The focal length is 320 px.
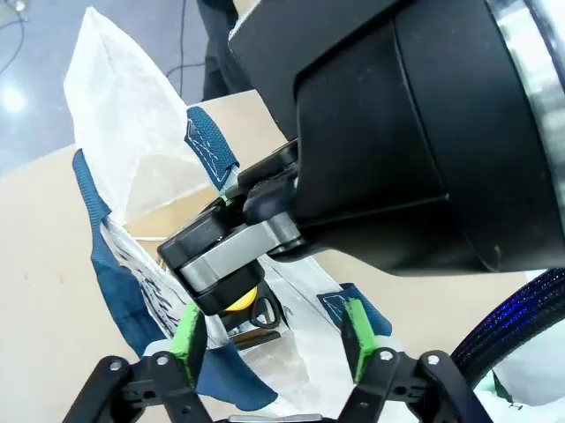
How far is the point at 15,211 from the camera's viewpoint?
1.214 ft

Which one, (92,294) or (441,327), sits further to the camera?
(441,327)

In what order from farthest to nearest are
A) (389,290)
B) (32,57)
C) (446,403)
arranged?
(32,57) → (389,290) → (446,403)

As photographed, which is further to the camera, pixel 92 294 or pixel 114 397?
pixel 92 294

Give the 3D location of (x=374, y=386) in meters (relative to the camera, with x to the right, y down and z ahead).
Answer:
(0.029, 0.050, 0.083)

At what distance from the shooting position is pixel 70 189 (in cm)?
40.0

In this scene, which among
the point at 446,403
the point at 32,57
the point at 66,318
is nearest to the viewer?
the point at 446,403

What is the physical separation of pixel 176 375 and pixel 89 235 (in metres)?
0.385

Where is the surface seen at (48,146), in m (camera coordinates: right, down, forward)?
(-1.059, -0.334, 1.206)

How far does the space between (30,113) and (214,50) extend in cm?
97.5

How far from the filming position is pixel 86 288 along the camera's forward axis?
1.246 feet

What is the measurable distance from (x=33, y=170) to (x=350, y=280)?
52.3 centimetres

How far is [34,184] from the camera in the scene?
386 millimetres

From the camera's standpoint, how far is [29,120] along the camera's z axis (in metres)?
1.180

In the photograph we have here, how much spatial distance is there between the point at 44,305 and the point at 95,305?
0.084m

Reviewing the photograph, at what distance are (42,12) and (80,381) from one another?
2091mm

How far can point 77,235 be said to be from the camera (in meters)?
0.390

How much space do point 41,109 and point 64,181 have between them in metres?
1.254

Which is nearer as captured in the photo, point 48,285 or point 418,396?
point 418,396

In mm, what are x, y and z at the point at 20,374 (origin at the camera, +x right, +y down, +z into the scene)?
(-377, 232, 322)

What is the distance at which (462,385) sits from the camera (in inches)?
2.92

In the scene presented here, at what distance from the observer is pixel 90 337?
367mm

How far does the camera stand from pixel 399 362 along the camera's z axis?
0.305 ft
